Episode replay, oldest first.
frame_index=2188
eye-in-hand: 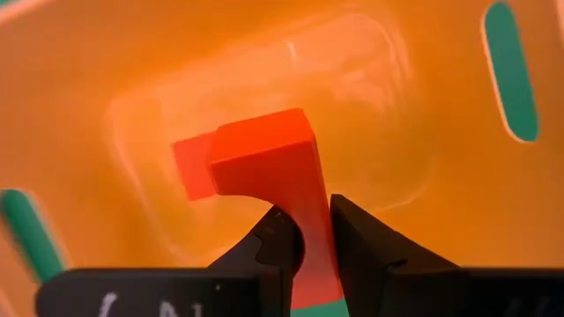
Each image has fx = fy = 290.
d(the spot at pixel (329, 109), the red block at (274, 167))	9cm
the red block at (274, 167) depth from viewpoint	8cm
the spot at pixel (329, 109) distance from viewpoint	16cm
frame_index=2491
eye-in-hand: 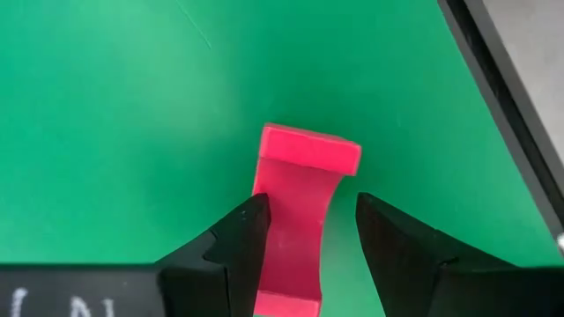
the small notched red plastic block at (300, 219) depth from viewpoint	10cm
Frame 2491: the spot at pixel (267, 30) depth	10cm
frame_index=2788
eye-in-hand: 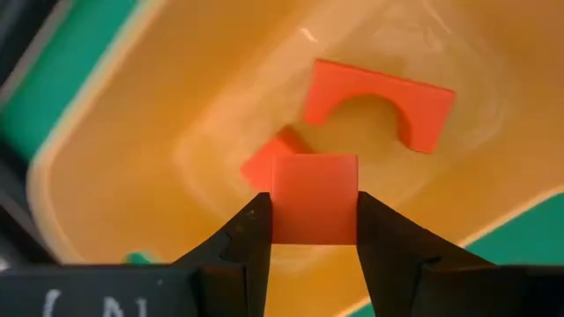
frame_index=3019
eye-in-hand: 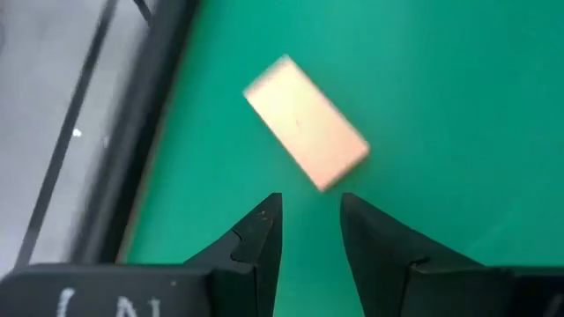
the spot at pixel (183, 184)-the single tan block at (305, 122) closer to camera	the single tan block at (305, 122)
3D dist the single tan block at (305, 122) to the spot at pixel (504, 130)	8cm
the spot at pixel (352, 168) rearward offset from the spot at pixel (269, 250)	6cm
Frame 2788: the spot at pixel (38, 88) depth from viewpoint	20cm
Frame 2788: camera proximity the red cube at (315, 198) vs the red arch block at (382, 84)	the red cube
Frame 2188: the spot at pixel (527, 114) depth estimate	15cm
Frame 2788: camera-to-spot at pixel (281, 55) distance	15cm
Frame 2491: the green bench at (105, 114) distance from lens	10cm
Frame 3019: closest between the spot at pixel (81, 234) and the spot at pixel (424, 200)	the spot at pixel (424, 200)
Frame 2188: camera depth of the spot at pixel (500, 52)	15cm
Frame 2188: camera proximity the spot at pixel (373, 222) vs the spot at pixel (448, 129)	the spot at pixel (373, 222)
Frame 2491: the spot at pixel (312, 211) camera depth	10cm
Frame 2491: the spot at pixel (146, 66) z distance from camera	10cm
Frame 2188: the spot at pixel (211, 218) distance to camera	17cm
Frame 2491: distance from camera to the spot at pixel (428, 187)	12cm
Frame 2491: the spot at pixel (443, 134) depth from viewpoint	11cm
